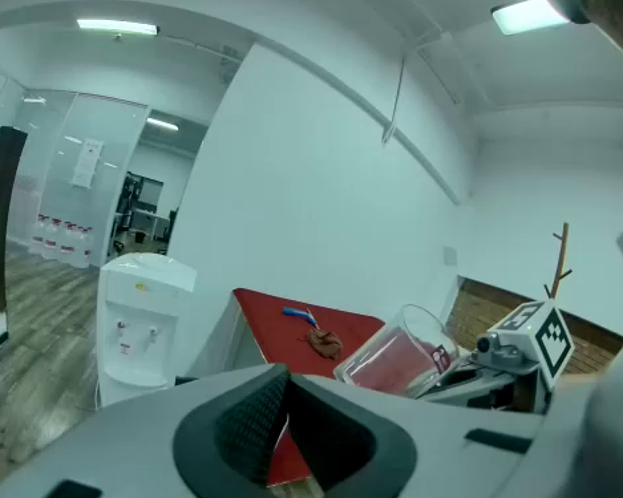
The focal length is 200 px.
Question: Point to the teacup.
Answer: not found

Question: Estimate the distance from the camera to the spot at pixel column 152, row 307. Measure in inches. Leave out the unit.
Answer: 18.9

Question: Of the two, the spot at pixel column 371, row 113 and the dispenser, which one is farther back?
Answer: spot at pixel column 371, row 113

